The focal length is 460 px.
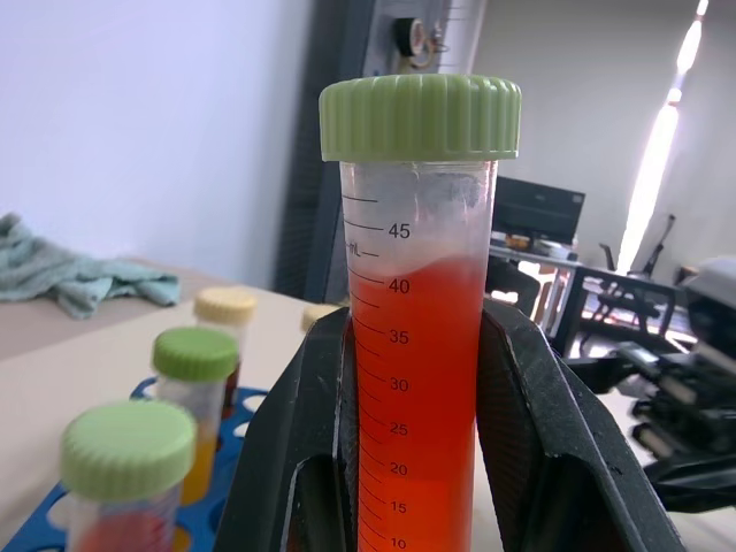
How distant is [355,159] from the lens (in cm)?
7.3

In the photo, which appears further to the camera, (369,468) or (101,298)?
(101,298)

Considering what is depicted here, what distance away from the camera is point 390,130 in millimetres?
68

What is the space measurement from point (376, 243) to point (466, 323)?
21mm

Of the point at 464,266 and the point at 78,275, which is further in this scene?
the point at 78,275

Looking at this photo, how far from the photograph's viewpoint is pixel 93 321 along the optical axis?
49.2 centimetres

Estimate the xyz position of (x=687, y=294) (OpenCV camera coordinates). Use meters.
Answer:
(0.164, 0.008, 0.227)

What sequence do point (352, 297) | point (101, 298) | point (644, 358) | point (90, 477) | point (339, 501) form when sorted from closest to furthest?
point (339, 501) < point (352, 297) < point (90, 477) < point (644, 358) < point (101, 298)

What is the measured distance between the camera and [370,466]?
9.1cm

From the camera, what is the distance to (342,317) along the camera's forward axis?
0.089m

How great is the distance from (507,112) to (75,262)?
2.050 feet

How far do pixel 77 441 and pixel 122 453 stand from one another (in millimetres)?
13

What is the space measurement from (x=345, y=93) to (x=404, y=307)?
0.036 meters

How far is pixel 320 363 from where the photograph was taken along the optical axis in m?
0.072

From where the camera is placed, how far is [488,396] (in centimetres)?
8.0

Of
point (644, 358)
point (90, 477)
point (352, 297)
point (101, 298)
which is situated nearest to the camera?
point (352, 297)

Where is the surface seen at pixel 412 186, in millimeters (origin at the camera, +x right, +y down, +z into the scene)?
(7, -15, 72)

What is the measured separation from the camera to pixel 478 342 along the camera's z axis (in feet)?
0.278

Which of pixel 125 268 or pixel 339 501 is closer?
pixel 339 501

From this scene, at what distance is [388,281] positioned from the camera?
77 millimetres

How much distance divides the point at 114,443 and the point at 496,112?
0.127 metres

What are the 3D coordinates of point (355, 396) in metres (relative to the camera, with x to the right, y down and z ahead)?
(-0.002, 0.021, 0.082)
